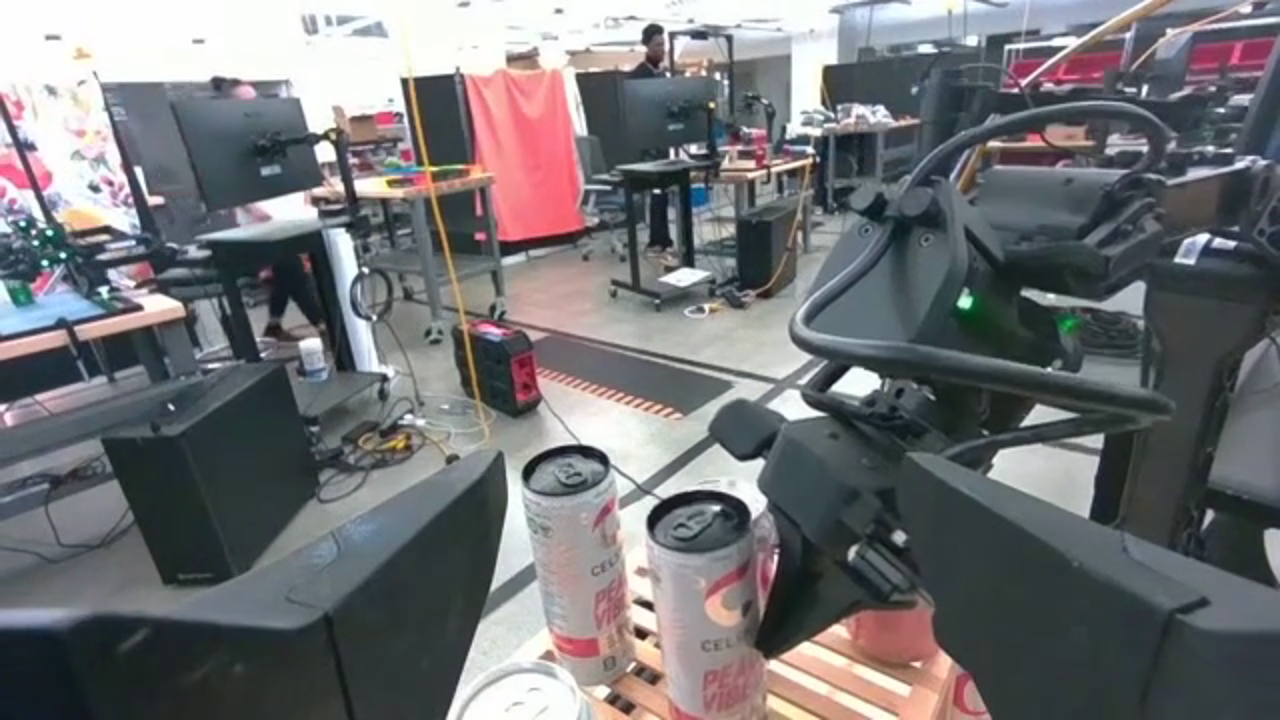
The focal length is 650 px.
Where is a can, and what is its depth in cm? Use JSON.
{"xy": [701, 521], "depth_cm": 33.4}
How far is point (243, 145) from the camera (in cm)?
268.5
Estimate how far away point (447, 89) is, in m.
5.00
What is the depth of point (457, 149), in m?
4.95
